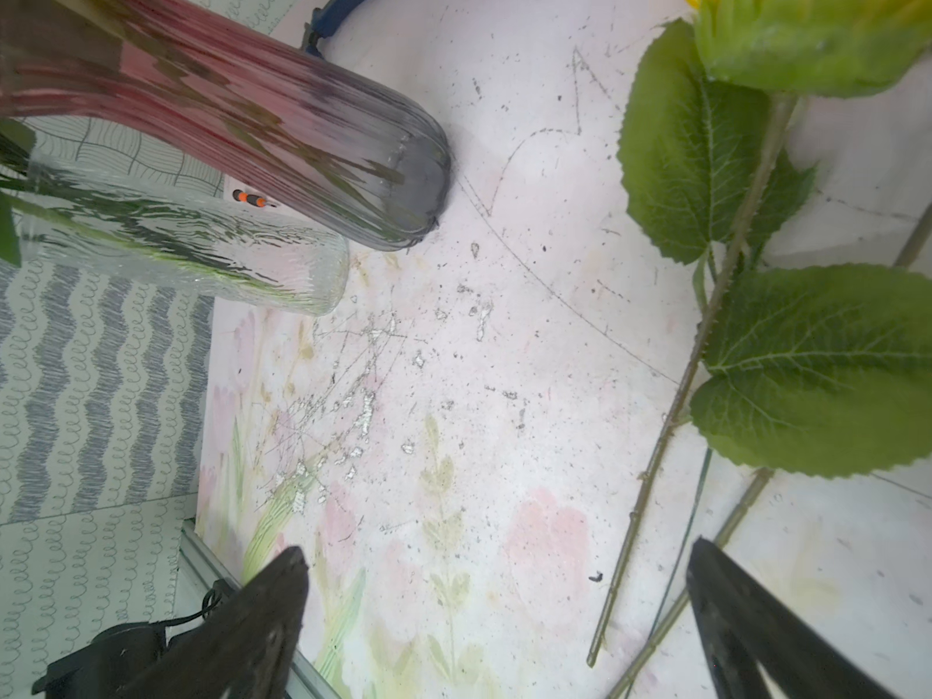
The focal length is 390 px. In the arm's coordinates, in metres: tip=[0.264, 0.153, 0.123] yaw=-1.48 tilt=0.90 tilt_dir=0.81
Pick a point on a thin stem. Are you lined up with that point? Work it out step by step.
Thin stem: at (752, 197)
Where the gripper would land if it went straight down: (649, 494)
Error right in the picture ≈ 0.053 m
Error up in the picture ≈ 0.107 m
Picture right, in the arm's axes = (cos(yaw), sin(yaw)) = (cos(-1.48), sin(-1.48)) = (0.091, -0.996)
Picture up, in the arm's axes = (-sin(yaw), cos(yaw)) = (0.996, 0.091)
Move = error right × picture right + error up × picture up = 0.053 × (0.091, -0.996) + 0.107 × (0.996, 0.091) = (0.111, -0.043) m
Goal = tip + move = (0.264, 0.153) + (0.111, -0.043) = (0.375, 0.110) m
Distance to move = √(0.111² + (-0.043)²) = 0.119 m
Lined up (within 0.02 m)? 0.119 ≥ 0.02, so no
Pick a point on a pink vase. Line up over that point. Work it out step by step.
Pink vase: at (158, 66)
Where the gripper would land if it went straight down: (649, 494)
Error right in the picture ≈ -0.149 m
Error up in the picture ≈ 0.174 m
Picture right, in the arm's axes = (cos(yaw), sin(yaw)) = (cos(-1.48), sin(-1.48)) = (0.091, -0.996)
Picture up, in the arm's axes = (-sin(yaw), cos(yaw)) = (0.996, 0.091)
Move = error right × picture right + error up × picture up = -0.149 × (0.091, -0.996) + 0.174 × (0.996, 0.091) = (0.160, 0.164) m
Goal = tip + move = (0.264, 0.153) + (0.160, 0.164) = (0.424, 0.317) m
Distance to move = √(0.160² + 0.164²) = 0.229 m
Lined up already (within 0.02 m)? 0.229 ≥ 0.02, so no
